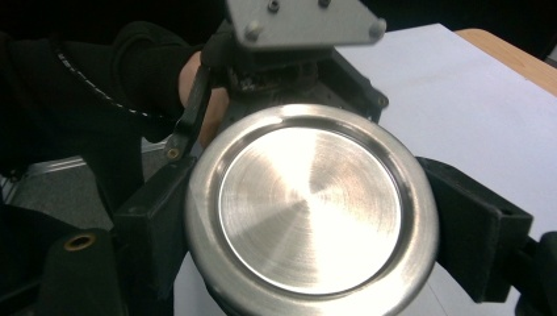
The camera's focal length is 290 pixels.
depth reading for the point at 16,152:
10.9 inches
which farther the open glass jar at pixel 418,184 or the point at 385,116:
Not visible
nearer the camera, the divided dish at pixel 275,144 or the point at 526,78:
Divided dish not found
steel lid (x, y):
309,208
